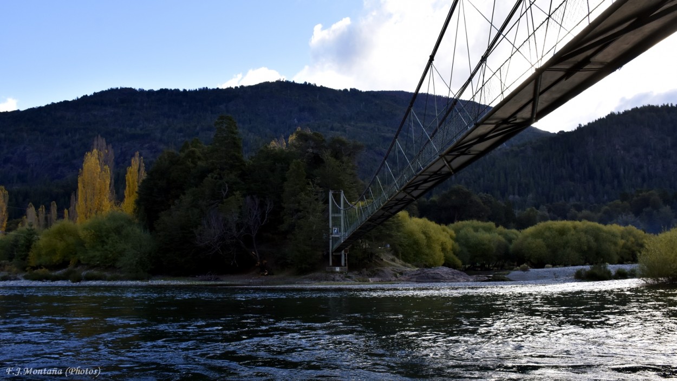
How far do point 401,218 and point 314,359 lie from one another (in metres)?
43.0

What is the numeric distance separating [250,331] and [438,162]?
349 inches

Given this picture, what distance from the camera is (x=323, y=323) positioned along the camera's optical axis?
556 inches

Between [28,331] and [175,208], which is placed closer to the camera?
[28,331]

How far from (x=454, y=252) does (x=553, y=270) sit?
16.3 meters

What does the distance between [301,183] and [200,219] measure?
31.2 ft

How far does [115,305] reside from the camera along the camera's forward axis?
2025 centimetres

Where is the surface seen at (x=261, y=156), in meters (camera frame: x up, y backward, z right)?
(3.12, -51.75, -7.13)

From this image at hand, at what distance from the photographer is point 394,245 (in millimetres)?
47750

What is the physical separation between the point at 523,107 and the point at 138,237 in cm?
4252

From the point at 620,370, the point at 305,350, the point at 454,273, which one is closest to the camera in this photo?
the point at 620,370

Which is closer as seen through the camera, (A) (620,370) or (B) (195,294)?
(A) (620,370)

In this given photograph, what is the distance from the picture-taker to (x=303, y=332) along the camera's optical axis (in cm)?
1248

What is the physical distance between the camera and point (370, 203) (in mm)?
35438

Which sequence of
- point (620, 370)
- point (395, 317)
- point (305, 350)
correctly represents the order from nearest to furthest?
1. point (620, 370)
2. point (305, 350)
3. point (395, 317)

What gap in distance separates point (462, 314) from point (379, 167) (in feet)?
58.2

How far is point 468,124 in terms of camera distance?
14.6m

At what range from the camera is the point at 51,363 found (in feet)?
28.8

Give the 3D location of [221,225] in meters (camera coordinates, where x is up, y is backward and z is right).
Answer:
(-2.79, -44.81, -9.41)

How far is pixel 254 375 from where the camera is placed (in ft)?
25.8

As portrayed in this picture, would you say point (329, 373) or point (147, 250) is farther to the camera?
point (147, 250)

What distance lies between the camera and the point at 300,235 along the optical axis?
142ft

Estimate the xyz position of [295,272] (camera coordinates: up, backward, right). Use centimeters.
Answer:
(-648, -4403, -341)
